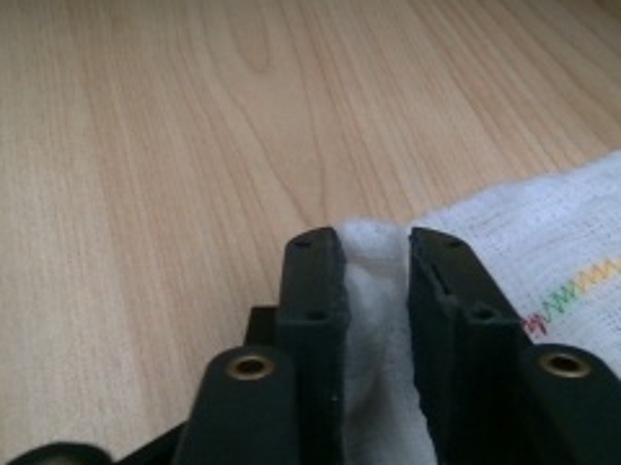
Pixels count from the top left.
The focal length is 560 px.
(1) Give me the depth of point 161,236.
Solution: 0.12 meters
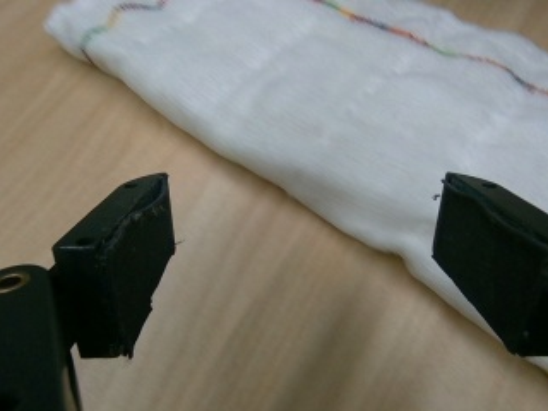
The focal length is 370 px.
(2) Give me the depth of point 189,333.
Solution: 0.13 meters
